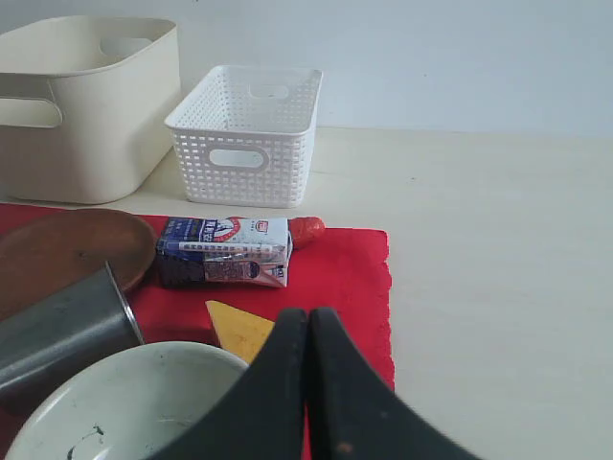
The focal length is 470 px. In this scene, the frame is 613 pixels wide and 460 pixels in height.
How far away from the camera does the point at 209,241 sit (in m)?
0.366

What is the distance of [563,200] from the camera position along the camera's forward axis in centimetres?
52.1

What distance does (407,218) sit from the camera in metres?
0.485

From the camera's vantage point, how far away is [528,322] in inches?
14.54

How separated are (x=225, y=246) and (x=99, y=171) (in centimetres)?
19.9

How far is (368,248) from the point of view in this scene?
42.7 centimetres

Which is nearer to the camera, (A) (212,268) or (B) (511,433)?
(B) (511,433)

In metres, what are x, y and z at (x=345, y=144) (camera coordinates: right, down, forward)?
(0.054, -0.090, 0.632)

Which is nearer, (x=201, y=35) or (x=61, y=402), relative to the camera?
(x=61, y=402)

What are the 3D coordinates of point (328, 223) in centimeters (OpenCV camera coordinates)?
(2.4, 1.3, 47.6)

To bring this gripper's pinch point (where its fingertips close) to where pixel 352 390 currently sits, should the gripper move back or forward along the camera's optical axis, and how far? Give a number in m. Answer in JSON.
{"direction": "back", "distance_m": 0.041}

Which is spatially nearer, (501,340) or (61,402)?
(61,402)

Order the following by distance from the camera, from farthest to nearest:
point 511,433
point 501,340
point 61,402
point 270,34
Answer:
point 270,34
point 501,340
point 511,433
point 61,402

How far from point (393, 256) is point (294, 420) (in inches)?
14.69

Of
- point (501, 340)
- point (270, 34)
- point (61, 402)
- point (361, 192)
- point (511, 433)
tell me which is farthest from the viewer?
point (270, 34)

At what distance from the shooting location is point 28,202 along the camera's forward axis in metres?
0.499

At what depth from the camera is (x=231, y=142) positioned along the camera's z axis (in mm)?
458

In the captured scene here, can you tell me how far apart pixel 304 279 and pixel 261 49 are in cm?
36.7

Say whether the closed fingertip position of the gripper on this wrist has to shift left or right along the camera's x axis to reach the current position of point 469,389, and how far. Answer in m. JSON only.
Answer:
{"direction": "right", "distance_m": 0.109}

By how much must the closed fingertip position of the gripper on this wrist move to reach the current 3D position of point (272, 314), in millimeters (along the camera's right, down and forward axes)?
(-26, 46, 244)

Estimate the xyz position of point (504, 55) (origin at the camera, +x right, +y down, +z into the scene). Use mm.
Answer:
(253, -198, 604)

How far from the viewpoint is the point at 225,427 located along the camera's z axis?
0.068 meters

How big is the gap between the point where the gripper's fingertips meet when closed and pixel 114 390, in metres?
0.160

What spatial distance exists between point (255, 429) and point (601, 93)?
70.0 cm

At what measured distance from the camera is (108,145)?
0.466 metres

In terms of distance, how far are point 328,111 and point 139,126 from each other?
0.901 feet

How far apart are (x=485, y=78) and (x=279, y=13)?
0.280 meters
